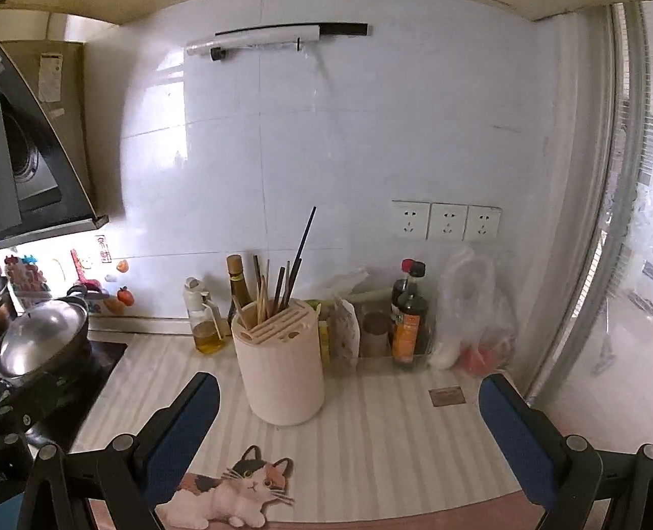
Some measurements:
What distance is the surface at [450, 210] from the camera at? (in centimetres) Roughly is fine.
64 centimetres
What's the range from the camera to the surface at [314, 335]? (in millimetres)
506 millimetres
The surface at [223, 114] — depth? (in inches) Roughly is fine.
22 inches
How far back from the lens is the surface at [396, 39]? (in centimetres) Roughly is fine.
48 centimetres
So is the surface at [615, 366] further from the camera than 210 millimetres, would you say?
Yes
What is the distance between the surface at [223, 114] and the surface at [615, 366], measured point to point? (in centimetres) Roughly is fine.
93 centimetres
